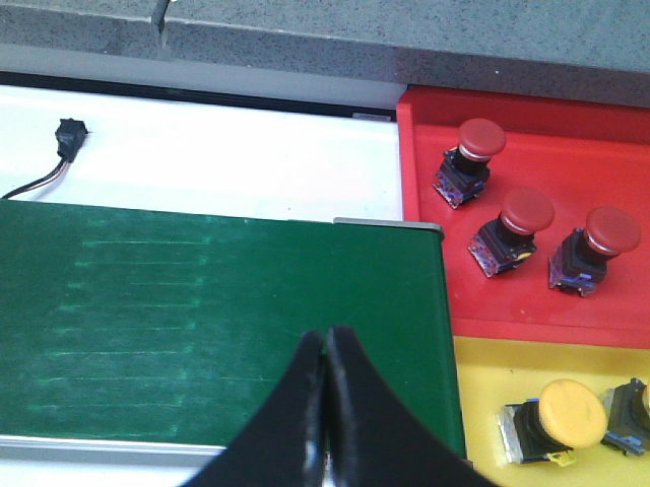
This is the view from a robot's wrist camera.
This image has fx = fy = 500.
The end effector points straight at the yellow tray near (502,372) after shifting 128 mm right and 157 mm down.
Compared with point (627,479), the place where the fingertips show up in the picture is higher.
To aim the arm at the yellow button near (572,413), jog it 136 mm right and 124 mm down.
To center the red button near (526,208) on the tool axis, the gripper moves 141 mm right and 39 mm down.
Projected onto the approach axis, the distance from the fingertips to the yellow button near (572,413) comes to 132 mm.
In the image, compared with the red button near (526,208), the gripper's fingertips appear lower.
